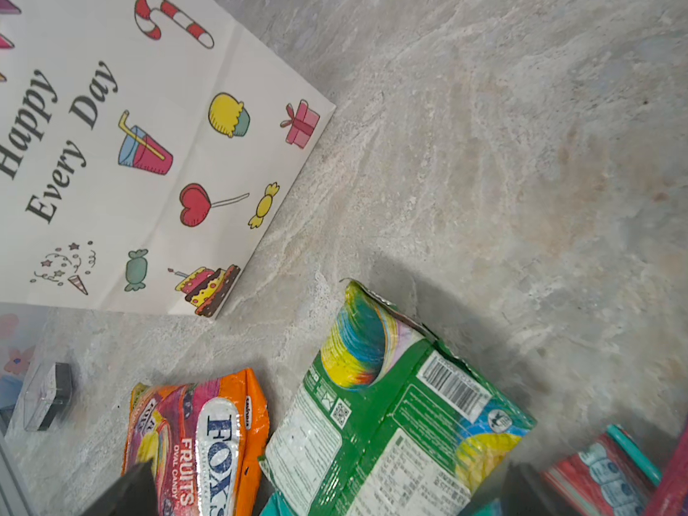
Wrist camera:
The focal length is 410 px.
Say left or right: where is the green packet at [397, 428] relative to the gripper in the picture?
=> Right.
which way do i move the gripper sideways to get away from the orange packet at [196, 426]?
=> Right.
